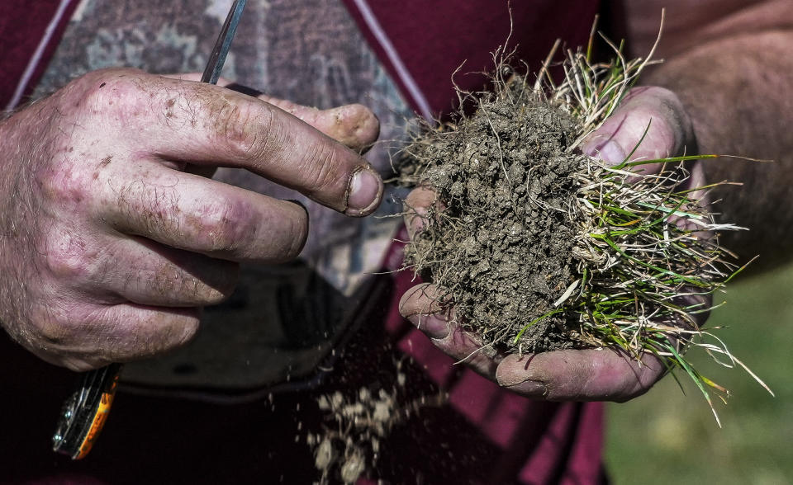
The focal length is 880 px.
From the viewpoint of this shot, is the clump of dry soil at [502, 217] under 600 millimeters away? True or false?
True.
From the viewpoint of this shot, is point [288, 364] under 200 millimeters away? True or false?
False.
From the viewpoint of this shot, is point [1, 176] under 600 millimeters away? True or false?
True.
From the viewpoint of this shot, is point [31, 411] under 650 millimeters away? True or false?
True.
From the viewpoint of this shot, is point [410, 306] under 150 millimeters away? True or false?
False.
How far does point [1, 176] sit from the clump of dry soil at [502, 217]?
The clump of dry soil at [502, 217] and point [1, 176] sit about 0.193 meters from each other.
